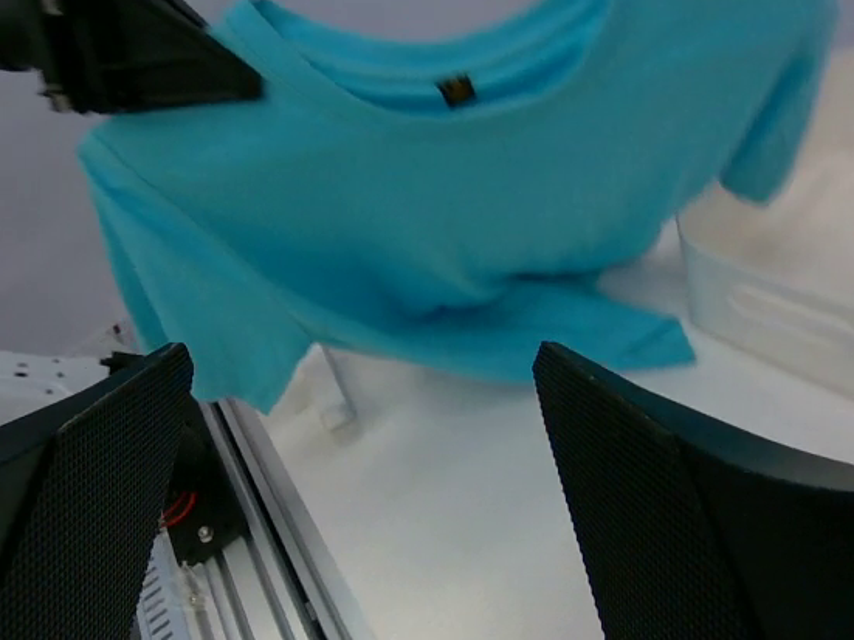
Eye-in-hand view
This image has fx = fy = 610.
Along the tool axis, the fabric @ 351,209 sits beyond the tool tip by 19.3 centimeters.
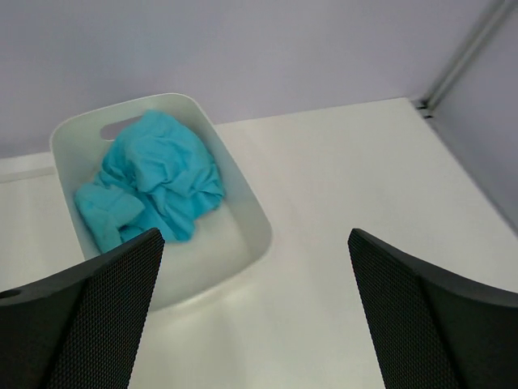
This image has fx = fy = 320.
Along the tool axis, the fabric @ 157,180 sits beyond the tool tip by 20.4 centimeters.
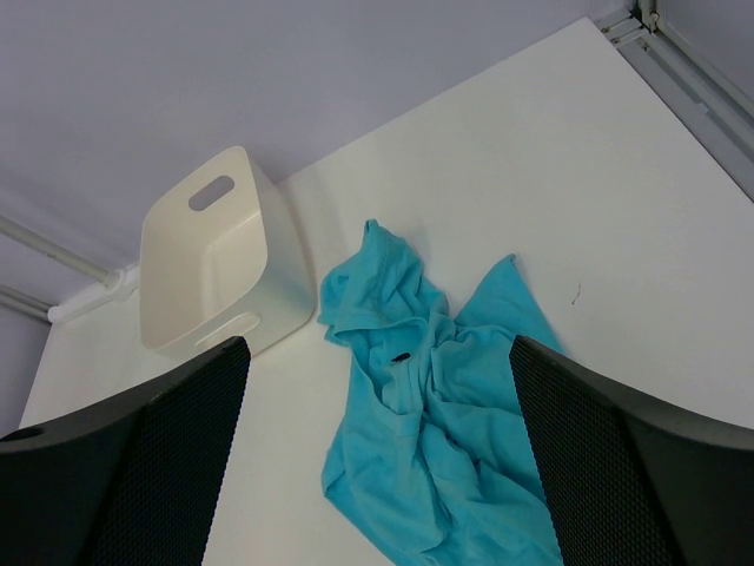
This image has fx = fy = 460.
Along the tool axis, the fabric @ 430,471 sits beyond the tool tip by 4.6 centimeters.
